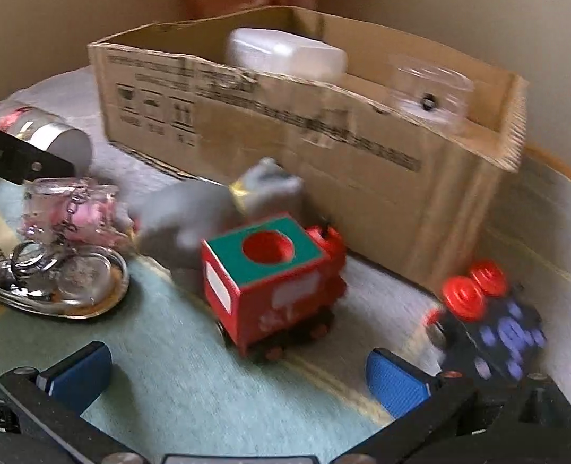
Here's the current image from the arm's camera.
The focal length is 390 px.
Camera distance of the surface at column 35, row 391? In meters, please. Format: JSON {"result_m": 0.070}
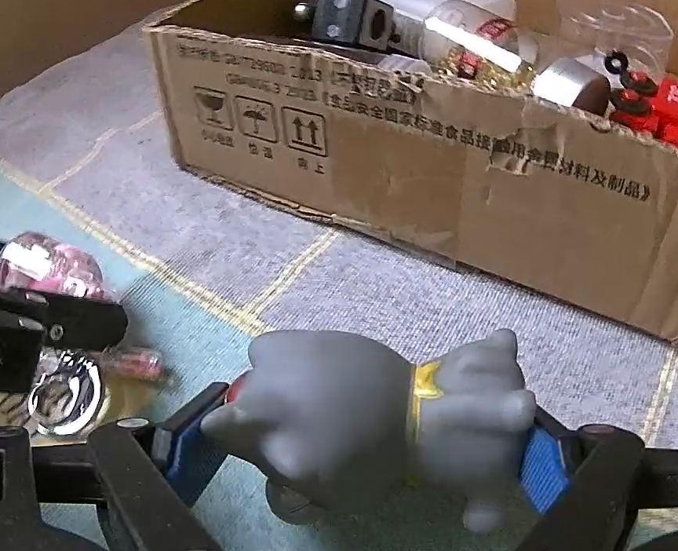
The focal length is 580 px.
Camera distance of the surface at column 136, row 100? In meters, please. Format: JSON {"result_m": 0.339}
